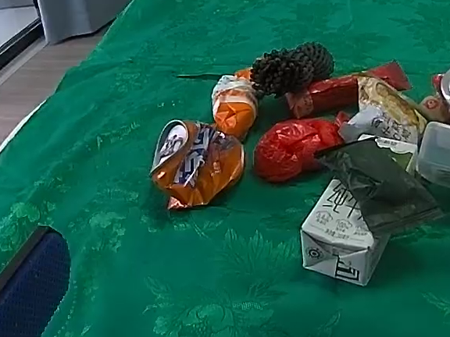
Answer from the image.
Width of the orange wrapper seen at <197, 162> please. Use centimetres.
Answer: 7.3 centimetres.
